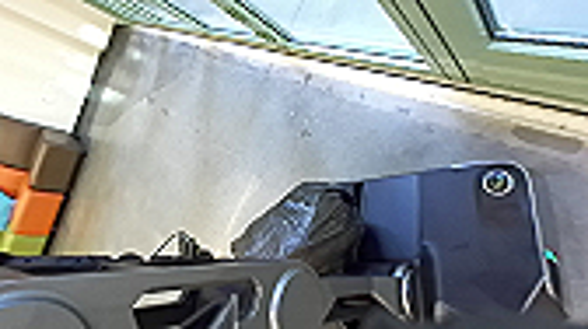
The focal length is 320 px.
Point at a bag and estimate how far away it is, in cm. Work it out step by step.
Location: (302, 225)
Edge pixels: (250, 227), (362, 227)
Size in the image = 362 − 250 = 112 px
Real size ≈ 26.9 cm
Distance = focal length × real size ÷ size in the image = 320 × 26.9 ÷ 112 = 76.9 cm
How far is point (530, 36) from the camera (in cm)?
70.9
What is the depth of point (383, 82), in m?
1.234
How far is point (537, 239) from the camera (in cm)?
62.6
